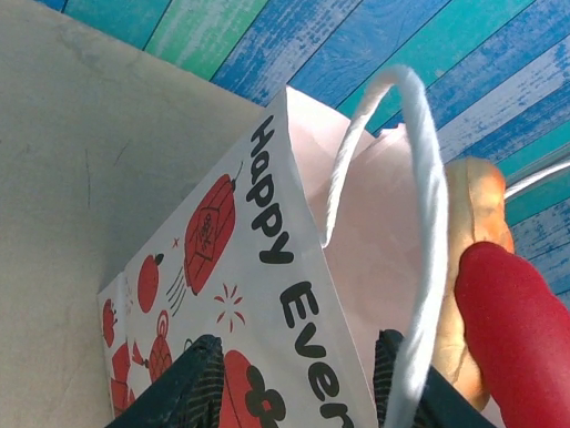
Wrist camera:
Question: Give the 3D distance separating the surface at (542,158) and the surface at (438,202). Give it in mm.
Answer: The surface at (542,158) and the surface at (438,202) sit about 906 mm from each other.

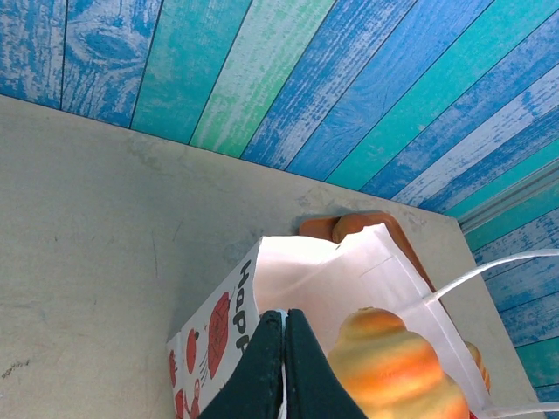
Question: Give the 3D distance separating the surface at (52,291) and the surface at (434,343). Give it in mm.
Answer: The surface at (52,291) and the surface at (434,343) sit about 368 mm from each other.

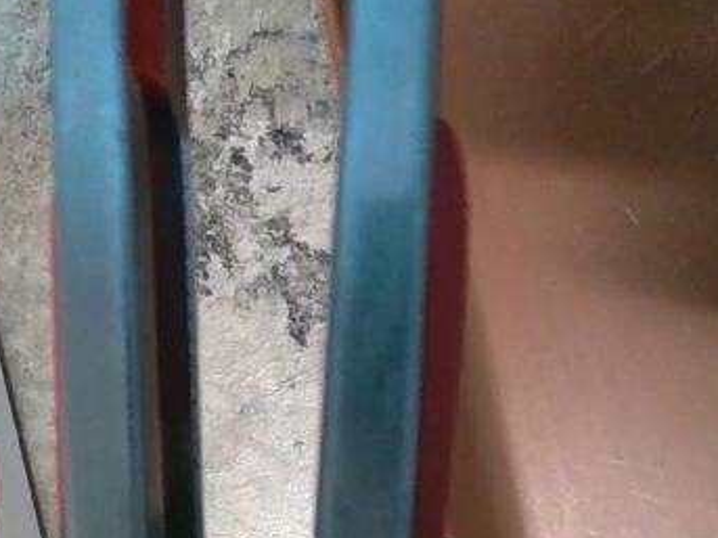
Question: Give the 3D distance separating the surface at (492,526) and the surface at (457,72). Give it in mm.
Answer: The surface at (492,526) and the surface at (457,72) sit about 71 mm from each other.

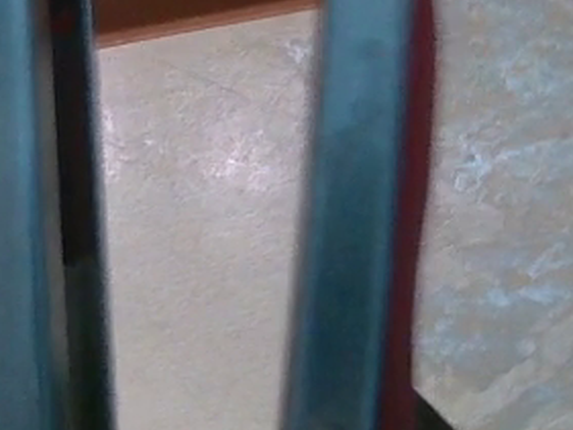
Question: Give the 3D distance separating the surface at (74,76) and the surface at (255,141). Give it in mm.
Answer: The surface at (74,76) and the surface at (255,141) sit about 105 mm from each other.

